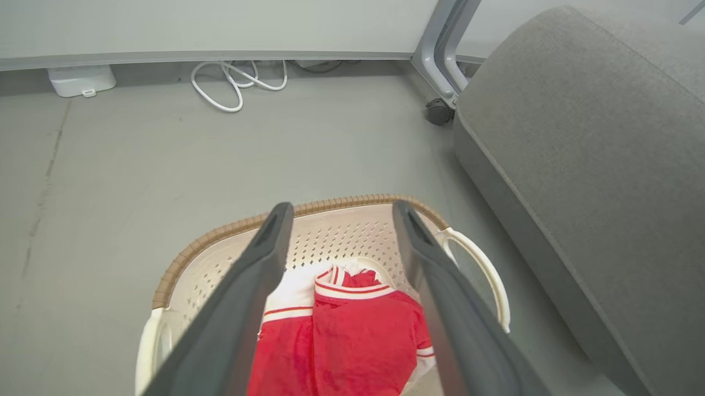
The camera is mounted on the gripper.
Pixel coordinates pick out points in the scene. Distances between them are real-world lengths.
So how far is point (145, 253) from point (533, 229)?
55.7 cm.

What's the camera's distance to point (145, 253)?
35.3 cm.

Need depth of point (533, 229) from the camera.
40.6 cm.

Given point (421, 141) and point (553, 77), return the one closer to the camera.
Point (553, 77).

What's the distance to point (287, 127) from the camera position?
54.2 cm.

